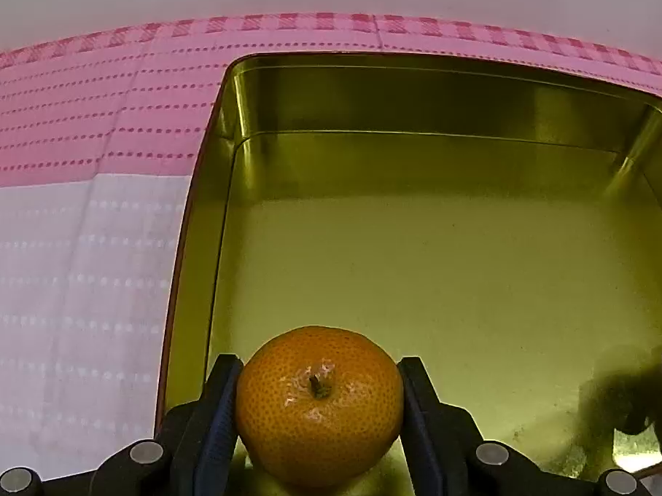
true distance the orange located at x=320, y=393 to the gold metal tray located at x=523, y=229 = 14 centimeters
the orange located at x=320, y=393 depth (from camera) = 9 centimeters
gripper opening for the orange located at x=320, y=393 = 4 centimeters
